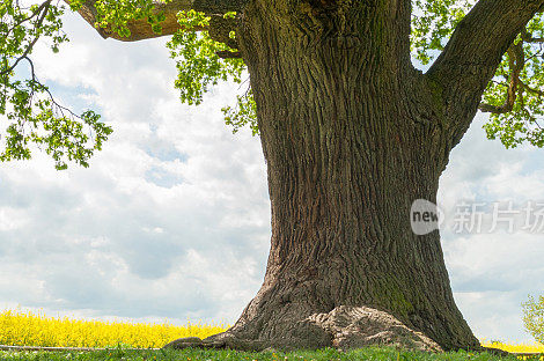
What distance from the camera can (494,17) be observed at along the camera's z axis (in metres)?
9.82

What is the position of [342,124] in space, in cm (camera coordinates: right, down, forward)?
(106, -86, 864)

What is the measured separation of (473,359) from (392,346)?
1.36 m

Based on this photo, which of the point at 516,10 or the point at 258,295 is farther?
the point at 516,10

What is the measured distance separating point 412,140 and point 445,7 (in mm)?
8134

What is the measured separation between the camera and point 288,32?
29.4 feet

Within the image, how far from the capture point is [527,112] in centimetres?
1731

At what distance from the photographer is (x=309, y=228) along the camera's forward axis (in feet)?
27.3

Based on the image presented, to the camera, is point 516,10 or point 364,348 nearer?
point 364,348

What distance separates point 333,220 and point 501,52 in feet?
15.1

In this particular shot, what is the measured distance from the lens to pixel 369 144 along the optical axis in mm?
8615

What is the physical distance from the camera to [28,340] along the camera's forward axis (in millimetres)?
16626

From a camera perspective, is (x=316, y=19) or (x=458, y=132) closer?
(x=316, y=19)

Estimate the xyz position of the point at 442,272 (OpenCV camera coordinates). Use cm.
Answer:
(258, 143, 853)

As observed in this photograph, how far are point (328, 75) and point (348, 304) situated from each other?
11.8 feet

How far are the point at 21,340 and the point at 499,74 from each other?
54.2 feet

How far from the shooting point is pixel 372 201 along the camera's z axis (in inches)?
326

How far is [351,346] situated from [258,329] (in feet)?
4.83

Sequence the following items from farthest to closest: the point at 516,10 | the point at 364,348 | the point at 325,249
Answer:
the point at 516,10 → the point at 325,249 → the point at 364,348

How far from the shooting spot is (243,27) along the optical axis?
32.1 feet

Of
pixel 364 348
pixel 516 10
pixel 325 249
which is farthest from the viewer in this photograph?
pixel 516 10

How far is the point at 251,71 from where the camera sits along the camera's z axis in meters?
9.92

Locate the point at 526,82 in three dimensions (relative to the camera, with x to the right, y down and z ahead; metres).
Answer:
(7.37, -2.82, 17.11)
